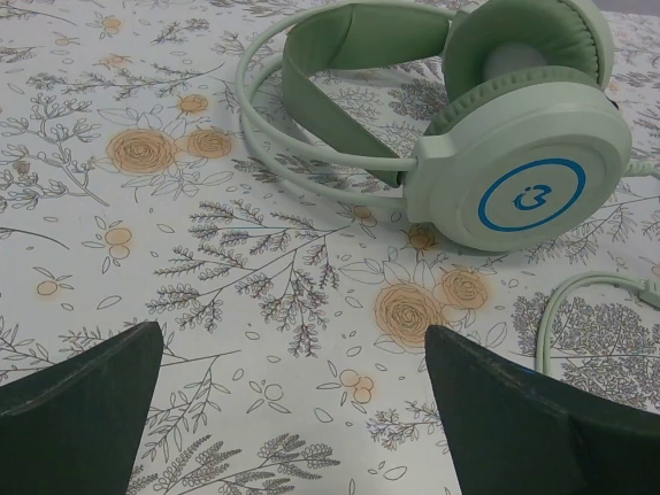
How far do the fingertips need to slide left or right to match up with the ear cushion @ column 550, row 25?
1) left 0.144 m
2) right 0.144 m
Answer:
2)
Looking at the image, how far left or right of the fingertips is the headphones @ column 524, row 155?
1) left 0.107 m
2) right 0.107 m
Answer:
2)
How far must you still advance to be level with the ear cushion @ column 550, row 25?
1) 0.631 m
2) 0.191 m
3) 0.348 m
Answer:
2)
Forward distance along the tool axis, fingertips to the headphones?
1) 0.096 m
2) 0.699 m
3) 0.361 m
4) 0.186 m
Answer:
1)
